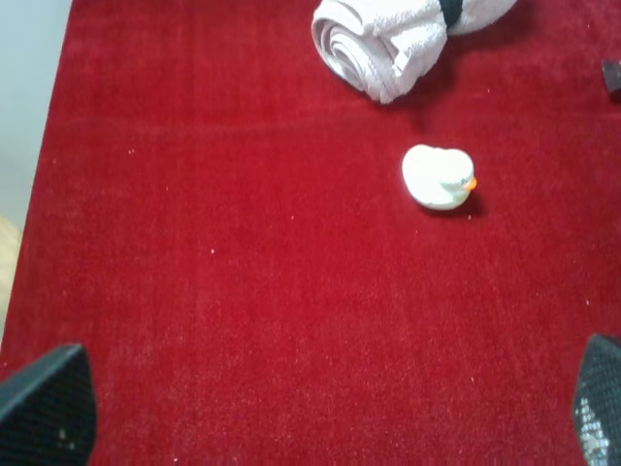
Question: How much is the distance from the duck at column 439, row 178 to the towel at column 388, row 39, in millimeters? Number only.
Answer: 105

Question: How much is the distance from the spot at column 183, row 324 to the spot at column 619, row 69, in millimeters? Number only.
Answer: 385

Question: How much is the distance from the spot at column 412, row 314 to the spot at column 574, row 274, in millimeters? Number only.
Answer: 113

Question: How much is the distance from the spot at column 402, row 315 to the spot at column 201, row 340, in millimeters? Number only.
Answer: 130

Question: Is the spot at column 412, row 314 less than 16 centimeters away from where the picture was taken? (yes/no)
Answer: No

